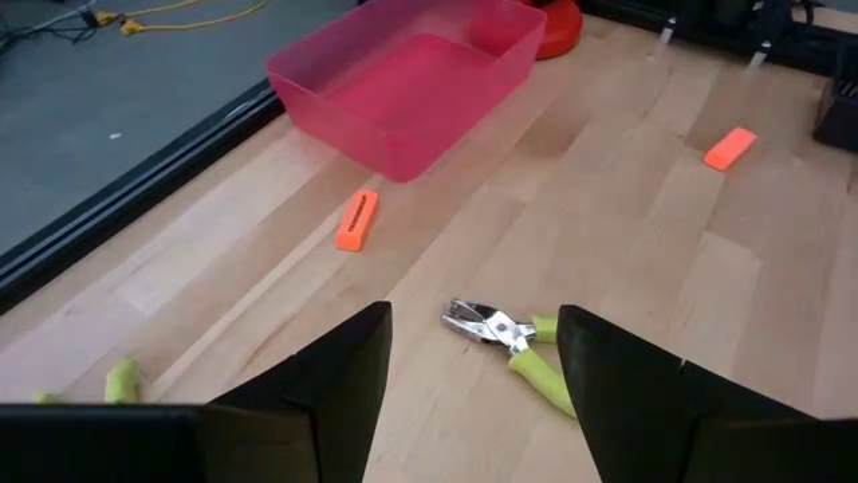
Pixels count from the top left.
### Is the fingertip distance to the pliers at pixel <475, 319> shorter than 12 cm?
Nope.

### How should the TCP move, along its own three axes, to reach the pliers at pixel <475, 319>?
Right: 1.9 cm, down: 10.1 cm, forward: 17.8 cm.

